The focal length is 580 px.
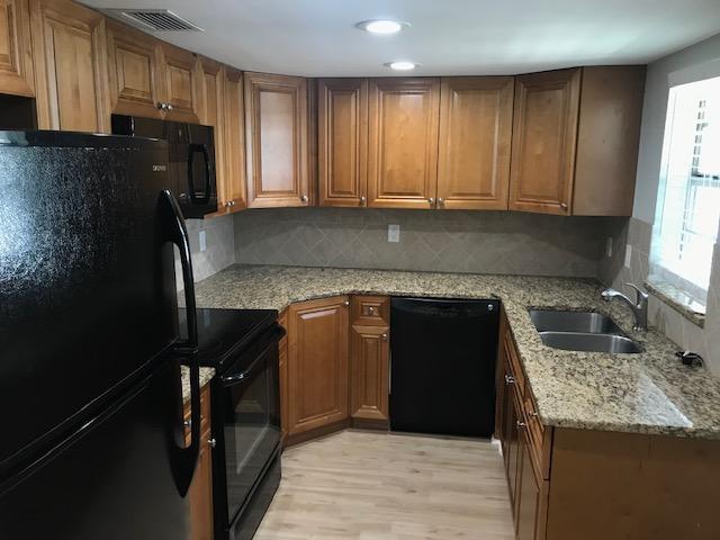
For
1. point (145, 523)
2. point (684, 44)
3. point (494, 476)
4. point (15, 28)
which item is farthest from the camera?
point (494, 476)

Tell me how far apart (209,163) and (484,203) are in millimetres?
1698

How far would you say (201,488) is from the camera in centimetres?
206

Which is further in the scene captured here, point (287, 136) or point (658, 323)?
point (287, 136)

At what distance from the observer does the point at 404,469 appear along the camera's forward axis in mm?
3188

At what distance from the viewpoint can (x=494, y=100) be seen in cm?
340

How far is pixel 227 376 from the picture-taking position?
7.06 feet

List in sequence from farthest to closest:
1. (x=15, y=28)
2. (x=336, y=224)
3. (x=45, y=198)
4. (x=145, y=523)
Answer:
(x=336, y=224) > (x=15, y=28) > (x=145, y=523) > (x=45, y=198)

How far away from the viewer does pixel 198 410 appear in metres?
1.50

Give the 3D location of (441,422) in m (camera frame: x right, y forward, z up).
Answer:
(0.49, 3.49, -0.92)

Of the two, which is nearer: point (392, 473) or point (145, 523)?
point (145, 523)

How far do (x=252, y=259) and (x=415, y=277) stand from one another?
1.17 meters

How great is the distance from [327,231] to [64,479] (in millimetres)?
3061

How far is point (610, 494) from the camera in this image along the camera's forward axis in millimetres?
1808

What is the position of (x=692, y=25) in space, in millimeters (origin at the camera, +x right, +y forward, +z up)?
(1193, 2080, 878)

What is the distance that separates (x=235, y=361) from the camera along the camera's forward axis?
7.25 ft

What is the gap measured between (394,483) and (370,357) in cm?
75

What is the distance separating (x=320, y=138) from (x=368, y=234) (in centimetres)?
76

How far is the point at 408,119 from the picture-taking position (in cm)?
348

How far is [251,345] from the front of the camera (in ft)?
7.77

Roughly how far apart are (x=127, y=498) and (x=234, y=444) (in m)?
1.10

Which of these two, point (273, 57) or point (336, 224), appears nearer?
point (273, 57)

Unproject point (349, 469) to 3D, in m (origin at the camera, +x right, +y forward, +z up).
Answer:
(-0.06, 3.19, -1.10)
